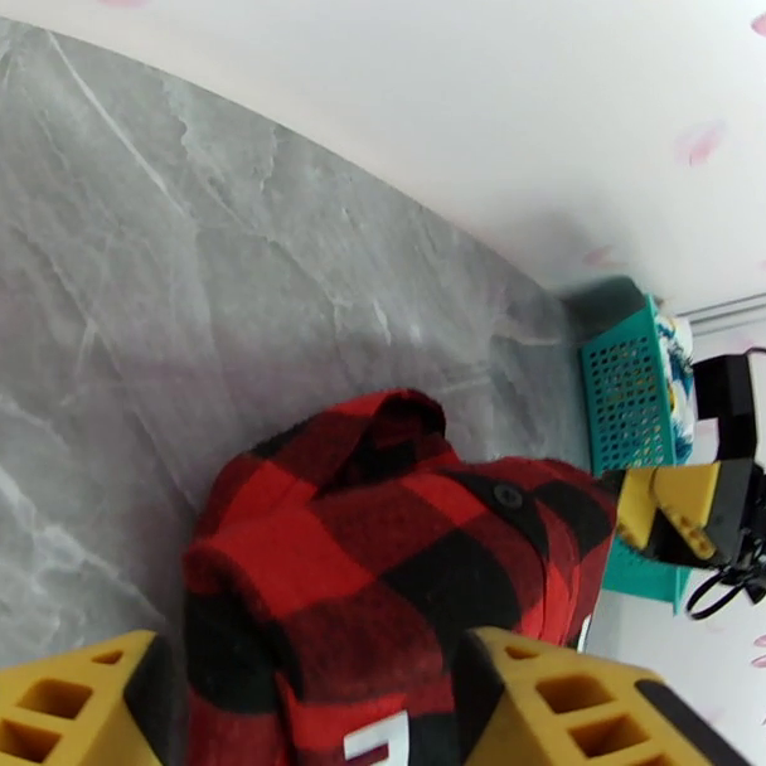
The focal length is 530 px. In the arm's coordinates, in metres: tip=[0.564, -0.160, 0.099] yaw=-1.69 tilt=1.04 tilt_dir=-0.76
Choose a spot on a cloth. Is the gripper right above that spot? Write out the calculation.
Cloth: at (349, 548)
Going straight down, the gripper lands at: (216, 631)
Gap right in the image: about 0.035 m
Gap up in the image: about 0.021 m
Image right, in the arm's axes = (cos(yaw), sin(yaw)) = (cos(-1.69), sin(-1.69)) = (-0.119, -0.993)
Image up, in the arm's axes = (-sin(yaw), cos(yaw)) = (0.993, -0.119)
Move = gap right * image right + gap up * image up = 0.035 * (-0.119, -0.993) + 0.021 * (0.993, -0.119) = (0.017, -0.037) m
Goal = tip + move = (0.564, -0.160) + (0.017, -0.037) = (0.581, -0.197) m
Length of the move = sqrt(0.017^2 + (-0.037)^2) = 0.041 m
Lined up (within 0.02 m)? 0.041 >= 0.02, so no
